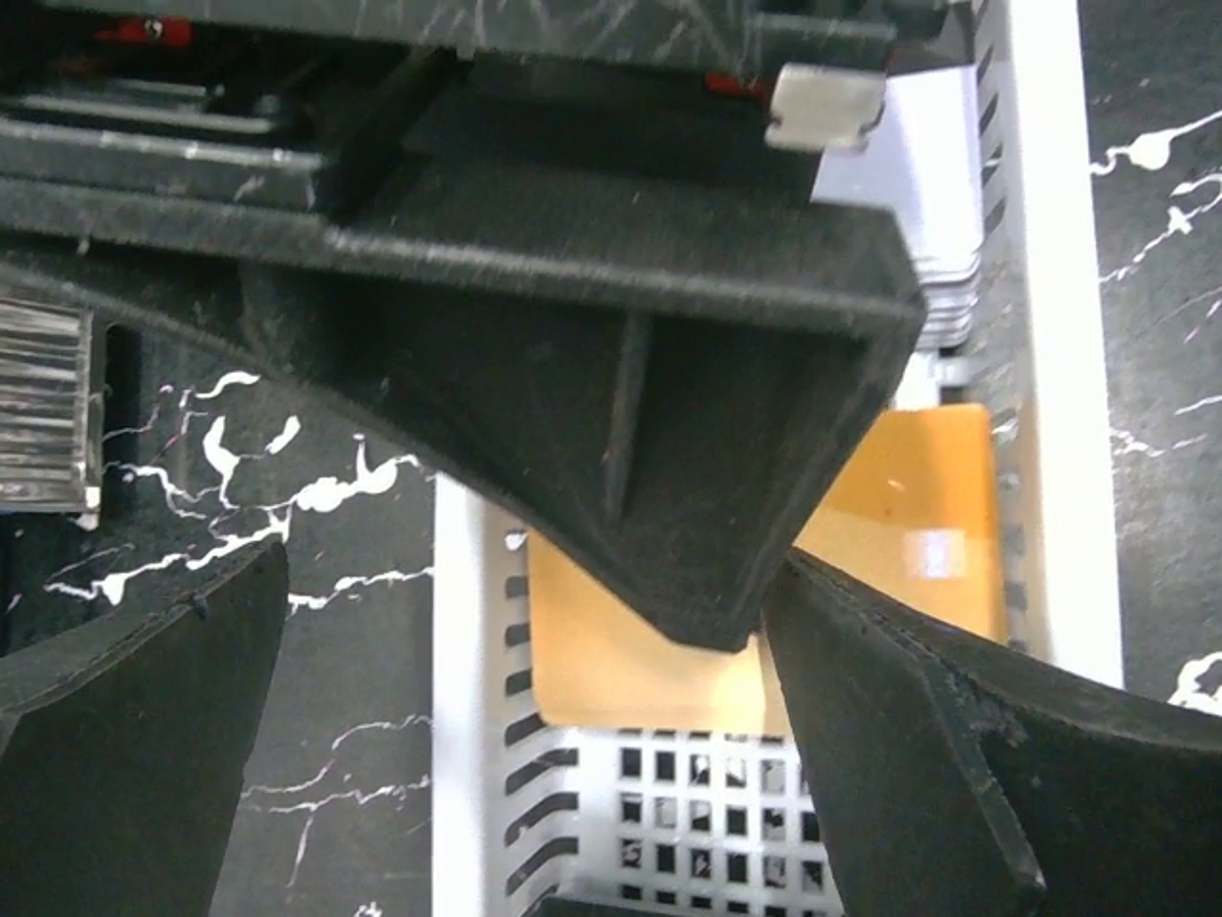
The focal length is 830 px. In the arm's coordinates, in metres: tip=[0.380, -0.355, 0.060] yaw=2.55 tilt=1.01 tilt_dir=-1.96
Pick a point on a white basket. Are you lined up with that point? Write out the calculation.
White basket: at (653, 822)
Where the gripper would land if lowered vertically: (578, 562)
Offset right in the image ≈ 0.017 m
Offset up in the image ≈ -0.055 m
Image right, in the arm's axes = (cos(yaw), sin(yaw)) = (cos(2.55), sin(2.55)) = (-0.830, 0.558)
Image up, in the arm's axes = (-sin(yaw), cos(yaw)) = (-0.558, -0.830)
Move = offset right · image right + offset up · image up = 0.017 · (-0.830, 0.558) + (-0.055) · (-0.558, -0.830) = (0.017, 0.055) m
New position = tip + move = (0.380, -0.355) + (0.017, 0.055) = (0.397, -0.300) m
Length of the move = √(0.017² + 0.055²) = 0.058 m
Lined up (within 0.02 m)? 0.058 ≥ 0.02, so no
